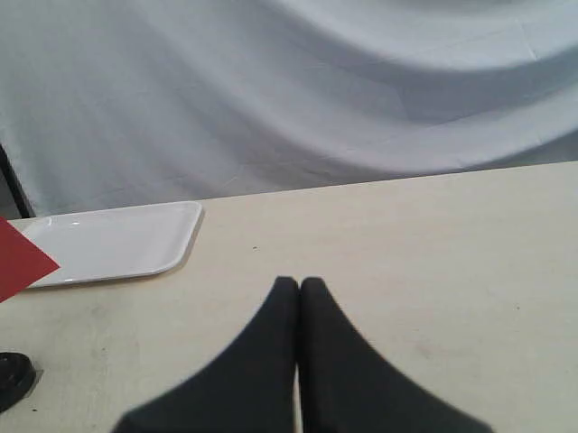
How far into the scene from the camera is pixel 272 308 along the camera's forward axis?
0.315 feet

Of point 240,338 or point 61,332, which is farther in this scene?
point 61,332

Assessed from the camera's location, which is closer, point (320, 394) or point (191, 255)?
point (320, 394)

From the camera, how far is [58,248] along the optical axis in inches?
25.12

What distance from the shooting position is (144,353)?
427 millimetres

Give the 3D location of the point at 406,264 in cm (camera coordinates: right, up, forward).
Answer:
(13.5, -7.6, 50.5)

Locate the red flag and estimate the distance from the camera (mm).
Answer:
(18, 260), 361 mm

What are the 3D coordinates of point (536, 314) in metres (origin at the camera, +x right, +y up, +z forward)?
(0.229, -0.107, 0.414)

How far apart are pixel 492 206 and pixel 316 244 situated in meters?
0.247

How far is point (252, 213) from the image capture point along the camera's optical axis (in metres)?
0.668

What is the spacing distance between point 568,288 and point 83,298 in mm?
520

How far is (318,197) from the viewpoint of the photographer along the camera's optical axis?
689 mm

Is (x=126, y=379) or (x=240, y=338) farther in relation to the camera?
(x=126, y=379)

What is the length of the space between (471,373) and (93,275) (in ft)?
1.439

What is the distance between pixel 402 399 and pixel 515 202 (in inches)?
24.13

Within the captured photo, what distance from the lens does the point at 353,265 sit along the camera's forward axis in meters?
0.515

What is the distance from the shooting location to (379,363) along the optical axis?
7.6cm

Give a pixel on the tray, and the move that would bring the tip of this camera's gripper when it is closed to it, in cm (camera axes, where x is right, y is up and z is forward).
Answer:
[109,242], offset (-25.5, -2.9, 51.6)

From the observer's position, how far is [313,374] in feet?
0.245
